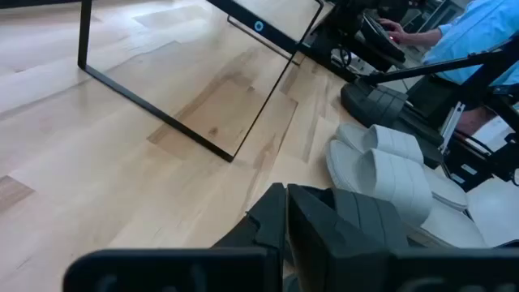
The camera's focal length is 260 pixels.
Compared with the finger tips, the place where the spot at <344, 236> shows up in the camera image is lower.
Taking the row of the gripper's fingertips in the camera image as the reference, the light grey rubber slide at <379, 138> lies above it.
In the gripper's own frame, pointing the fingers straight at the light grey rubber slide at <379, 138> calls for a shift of 18 cm right and 7 cm down.
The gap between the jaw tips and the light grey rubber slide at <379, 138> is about 35 cm.
